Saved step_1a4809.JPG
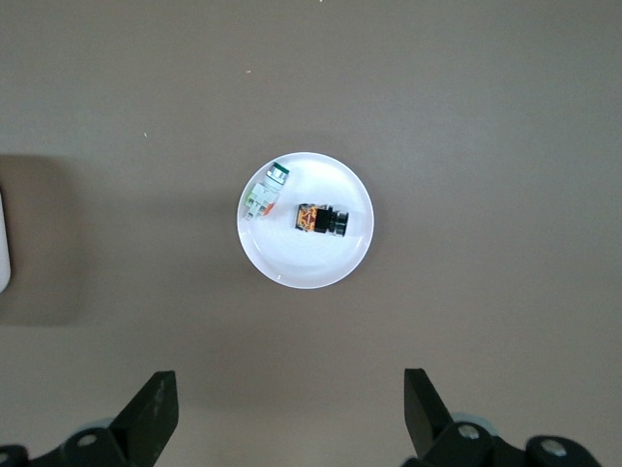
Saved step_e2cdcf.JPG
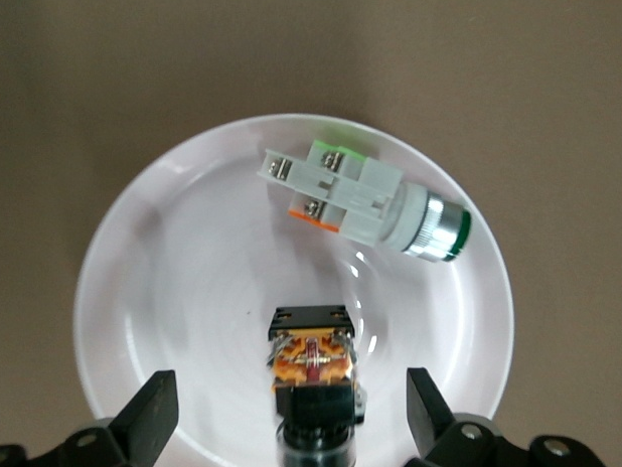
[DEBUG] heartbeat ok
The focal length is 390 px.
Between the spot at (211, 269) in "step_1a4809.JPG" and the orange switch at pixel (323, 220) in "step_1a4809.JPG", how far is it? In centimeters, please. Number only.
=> 18.3
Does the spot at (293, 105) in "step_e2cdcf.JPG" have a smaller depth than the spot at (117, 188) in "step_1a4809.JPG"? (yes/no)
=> yes
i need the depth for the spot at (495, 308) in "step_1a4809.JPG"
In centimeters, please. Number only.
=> 53.1
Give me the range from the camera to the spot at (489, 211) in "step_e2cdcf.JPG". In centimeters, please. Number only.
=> 17.5
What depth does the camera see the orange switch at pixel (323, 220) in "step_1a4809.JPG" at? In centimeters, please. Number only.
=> 50.3
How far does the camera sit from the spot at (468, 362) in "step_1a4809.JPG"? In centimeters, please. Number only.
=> 54.6
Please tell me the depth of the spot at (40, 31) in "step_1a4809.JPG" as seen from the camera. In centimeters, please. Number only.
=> 52.5
